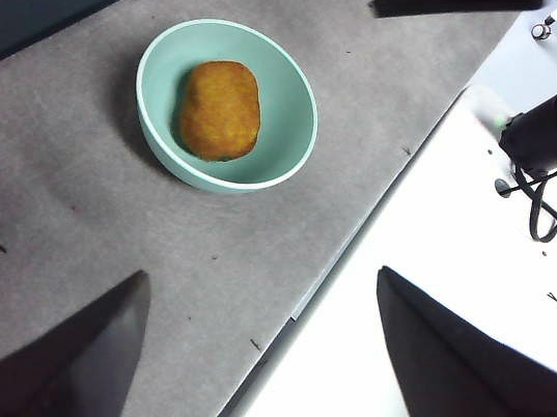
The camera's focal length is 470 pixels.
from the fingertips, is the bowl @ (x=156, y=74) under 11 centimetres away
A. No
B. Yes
A. No
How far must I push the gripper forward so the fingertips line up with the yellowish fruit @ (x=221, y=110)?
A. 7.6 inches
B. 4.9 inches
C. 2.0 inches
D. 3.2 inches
A. 7.6 inches
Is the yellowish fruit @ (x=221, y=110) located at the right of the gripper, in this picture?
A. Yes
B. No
B. No
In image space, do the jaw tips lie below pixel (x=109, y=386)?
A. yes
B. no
B. no
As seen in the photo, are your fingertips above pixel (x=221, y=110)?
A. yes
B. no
B. no
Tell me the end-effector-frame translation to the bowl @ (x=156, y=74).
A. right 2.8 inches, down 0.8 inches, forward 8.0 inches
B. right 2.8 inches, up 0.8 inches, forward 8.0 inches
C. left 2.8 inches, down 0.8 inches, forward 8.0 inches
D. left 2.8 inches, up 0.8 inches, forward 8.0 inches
D. left 2.8 inches, up 0.8 inches, forward 8.0 inches
